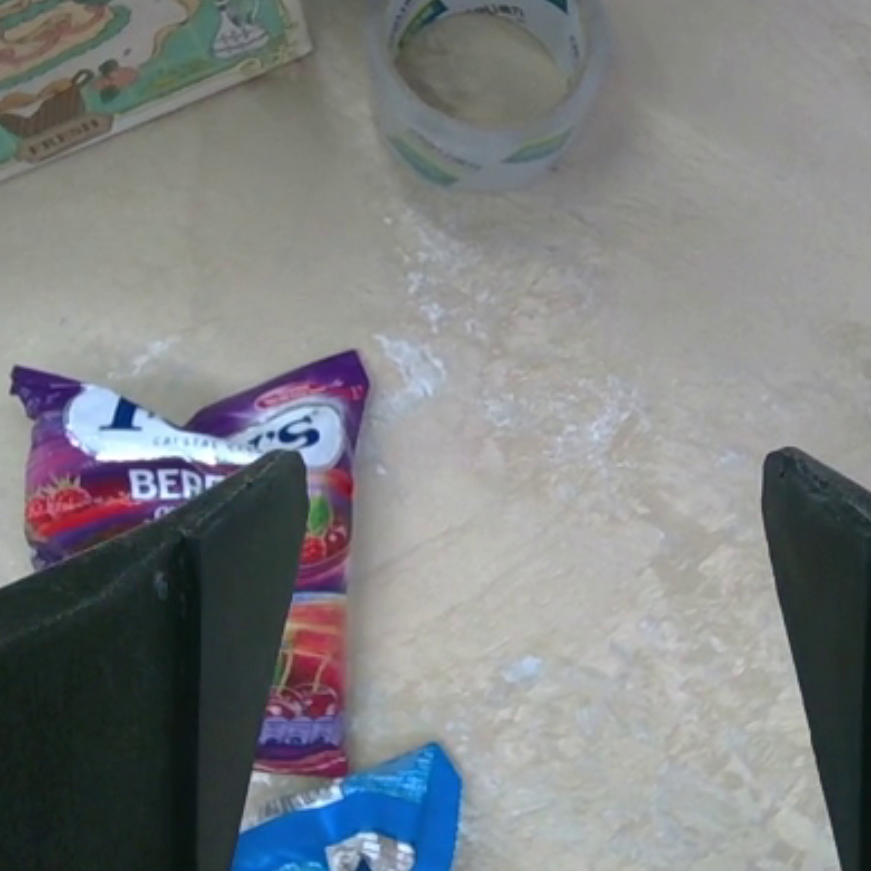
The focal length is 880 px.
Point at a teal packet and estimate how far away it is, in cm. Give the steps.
Pixel: (369, 836)
Edges: (269, 820), (458, 820)
Apparent span = 458 - 269 = 189 px
Physical span ~ 6.4 cm
Distance from the camera = focal length * physical span / apparent span = 880 * 6.4 / 189 = 29.8 cm
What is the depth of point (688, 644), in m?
0.35
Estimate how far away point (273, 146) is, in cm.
36.1
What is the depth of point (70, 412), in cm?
28.6
